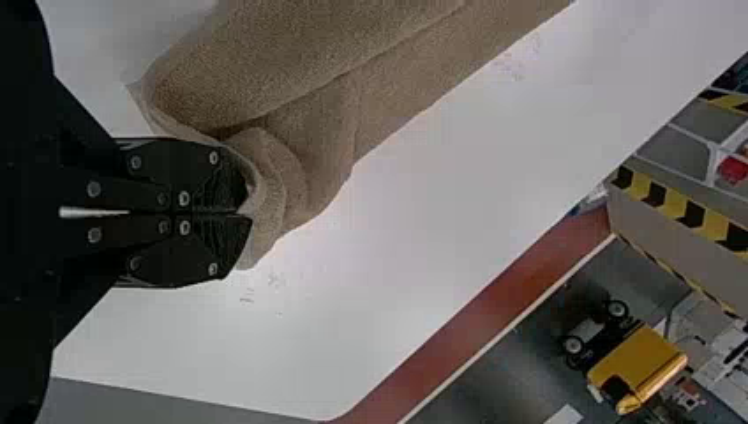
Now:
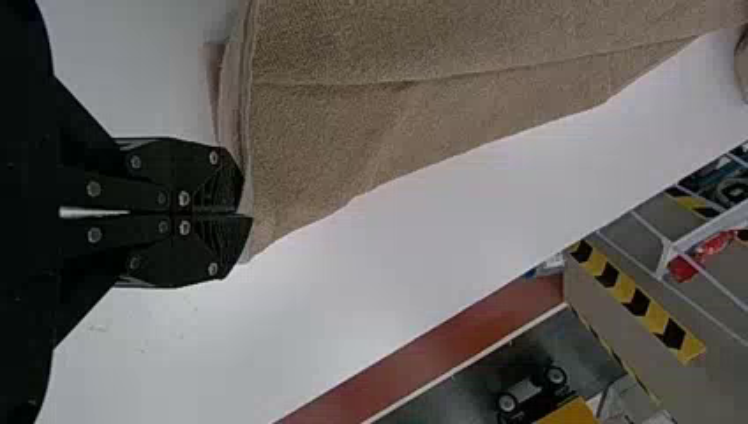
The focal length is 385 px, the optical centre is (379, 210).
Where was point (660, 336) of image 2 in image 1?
[723, 242]
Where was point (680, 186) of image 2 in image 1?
[714, 88]
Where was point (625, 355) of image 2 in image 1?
[687, 272]
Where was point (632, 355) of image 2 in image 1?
[695, 270]
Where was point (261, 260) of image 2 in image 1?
[368, 212]
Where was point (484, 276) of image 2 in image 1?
[557, 197]
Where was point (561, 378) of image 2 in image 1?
[623, 311]
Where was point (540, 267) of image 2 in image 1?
[583, 202]
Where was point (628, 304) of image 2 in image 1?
[682, 219]
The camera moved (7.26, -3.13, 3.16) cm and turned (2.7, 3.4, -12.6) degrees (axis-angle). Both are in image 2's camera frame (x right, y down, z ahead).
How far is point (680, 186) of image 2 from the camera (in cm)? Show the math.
In image 1: (714, 88)
Lens distortion: small
With the camera's turn undone = (714, 88) rotated by (-2.7, -3.4, 12.6) degrees = (688, 182)
Shift in x = 688 − 680 = 8 px, too small to triangulate
Depth ≈ 216.3 cm
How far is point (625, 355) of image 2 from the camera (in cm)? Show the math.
In image 1: (687, 272)
Lens distortion: small
With the camera's turn undone = (687, 272) rotated by (-2.7, -3.4, 12.6) degrees = (633, 349)
Shift in x = 633 − 625 = 8 px, too small to triangulate
Depth ≈ 228.1 cm
